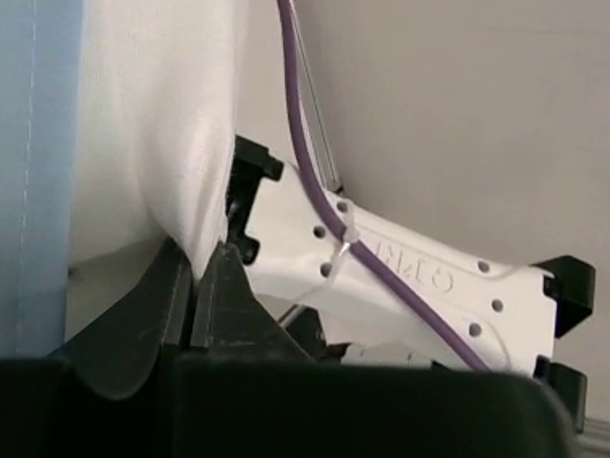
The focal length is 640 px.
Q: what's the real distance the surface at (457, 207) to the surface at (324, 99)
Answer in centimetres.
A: ~23.1 cm
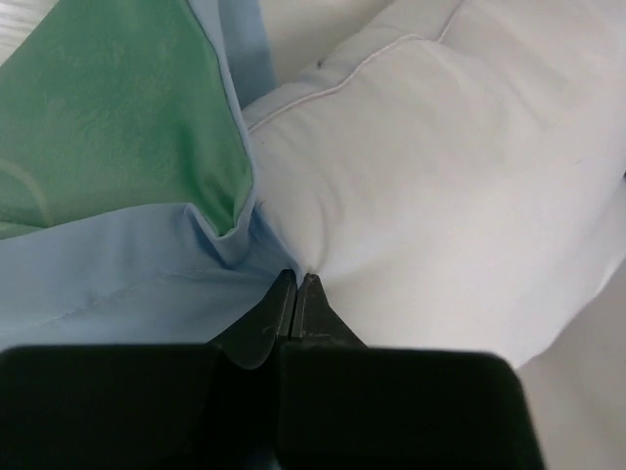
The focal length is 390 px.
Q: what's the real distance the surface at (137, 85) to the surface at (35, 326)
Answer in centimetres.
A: ~12.4 cm
